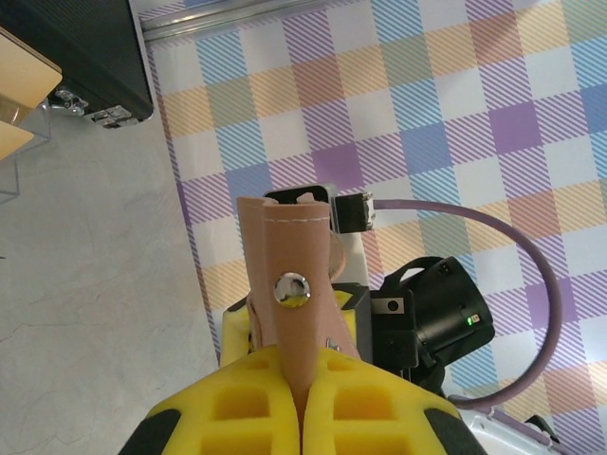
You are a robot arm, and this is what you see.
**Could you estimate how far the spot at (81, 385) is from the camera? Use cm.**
31.1

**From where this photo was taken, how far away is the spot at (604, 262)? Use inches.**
29.0

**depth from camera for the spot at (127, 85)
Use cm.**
36.6

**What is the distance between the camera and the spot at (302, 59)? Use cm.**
73.6

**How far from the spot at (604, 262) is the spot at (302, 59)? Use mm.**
727

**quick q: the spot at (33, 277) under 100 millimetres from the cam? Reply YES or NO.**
NO

